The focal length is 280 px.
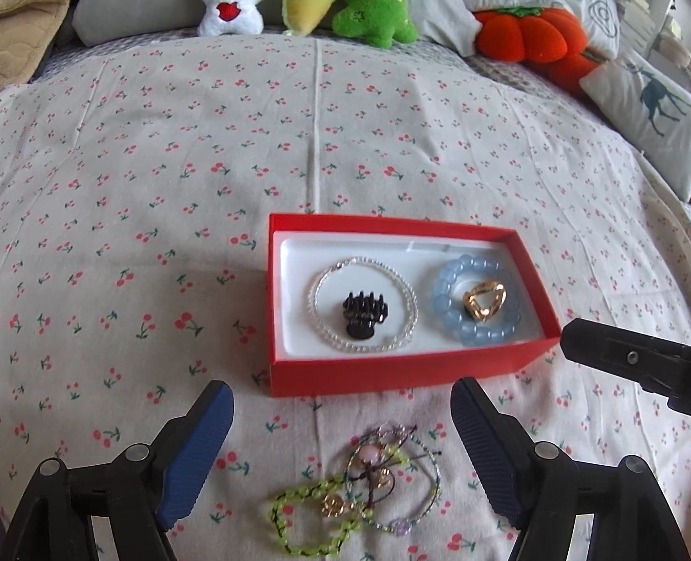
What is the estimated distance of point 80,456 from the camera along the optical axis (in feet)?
0.439

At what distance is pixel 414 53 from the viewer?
53.1 centimetres

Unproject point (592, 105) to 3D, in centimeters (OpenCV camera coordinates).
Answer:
(63.2, -45.4, 59.9)

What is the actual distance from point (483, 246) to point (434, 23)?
0.642 meters

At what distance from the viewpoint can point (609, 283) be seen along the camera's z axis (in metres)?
0.294

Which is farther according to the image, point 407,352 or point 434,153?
point 434,153

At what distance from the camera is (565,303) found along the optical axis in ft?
0.876

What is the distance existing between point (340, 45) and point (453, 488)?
533 millimetres

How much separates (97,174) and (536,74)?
0.938 meters

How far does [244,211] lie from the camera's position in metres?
0.257

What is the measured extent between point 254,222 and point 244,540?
21.8cm

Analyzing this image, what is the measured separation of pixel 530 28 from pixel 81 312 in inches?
37.46

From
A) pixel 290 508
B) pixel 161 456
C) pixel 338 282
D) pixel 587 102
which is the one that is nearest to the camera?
pixel 161 456

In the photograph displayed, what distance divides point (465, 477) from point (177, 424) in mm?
179

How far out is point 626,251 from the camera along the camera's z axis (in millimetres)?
336

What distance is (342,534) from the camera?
0.145m

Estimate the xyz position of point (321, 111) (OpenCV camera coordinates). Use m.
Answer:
(-0.027, -0.194, 0.350)

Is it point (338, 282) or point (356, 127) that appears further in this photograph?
point (356, 127)

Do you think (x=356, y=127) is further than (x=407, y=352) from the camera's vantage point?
Yes

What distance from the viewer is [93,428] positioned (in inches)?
5.75

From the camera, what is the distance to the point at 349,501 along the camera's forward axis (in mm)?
158

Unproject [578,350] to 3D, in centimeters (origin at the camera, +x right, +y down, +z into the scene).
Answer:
(9.8, 2.9, 11.4)

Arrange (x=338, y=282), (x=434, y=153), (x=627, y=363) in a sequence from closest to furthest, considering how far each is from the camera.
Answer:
(x=627, y=363), (x=338, y=282), (x=434, y=153)
